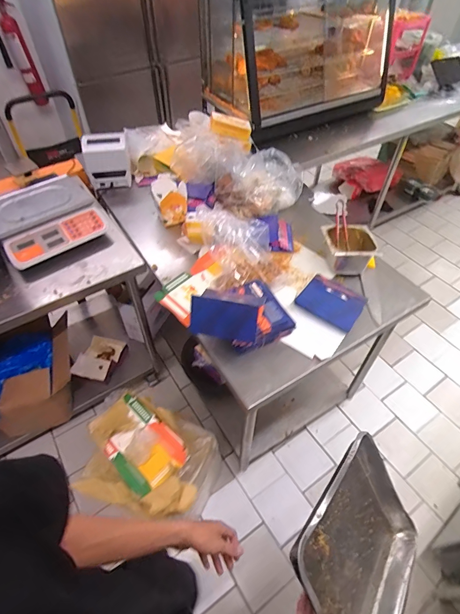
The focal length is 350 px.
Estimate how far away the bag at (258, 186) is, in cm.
134.3
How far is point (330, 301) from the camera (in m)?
1.044
